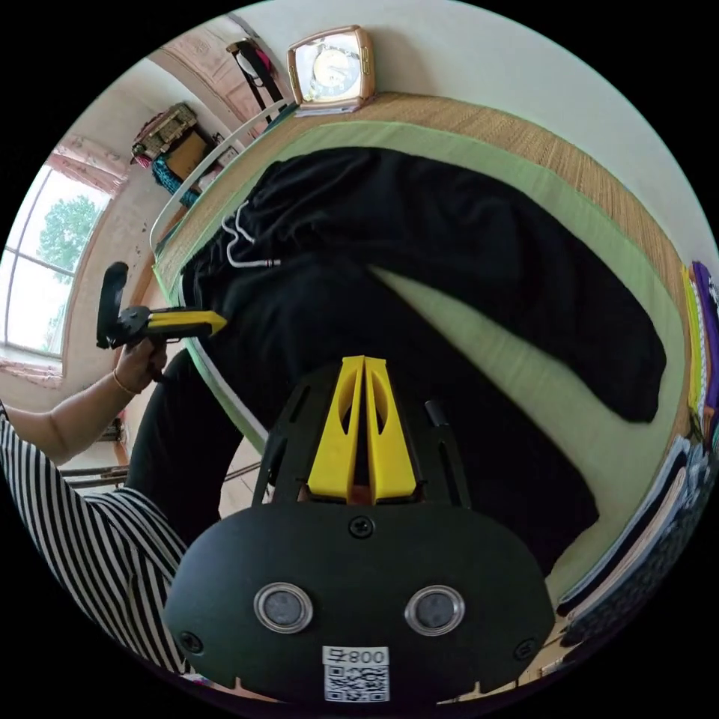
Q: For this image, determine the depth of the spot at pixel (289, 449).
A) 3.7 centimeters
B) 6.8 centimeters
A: B
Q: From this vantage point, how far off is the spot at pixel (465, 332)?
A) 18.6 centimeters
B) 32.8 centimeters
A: A
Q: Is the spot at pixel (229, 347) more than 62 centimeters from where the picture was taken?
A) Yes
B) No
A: B
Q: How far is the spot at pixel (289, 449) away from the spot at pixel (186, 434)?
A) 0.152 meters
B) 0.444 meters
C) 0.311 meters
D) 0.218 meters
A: C
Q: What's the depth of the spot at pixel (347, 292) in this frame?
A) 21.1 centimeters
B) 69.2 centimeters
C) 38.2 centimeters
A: A
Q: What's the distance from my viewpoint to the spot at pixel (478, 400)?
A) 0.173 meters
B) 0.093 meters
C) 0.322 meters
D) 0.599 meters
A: A
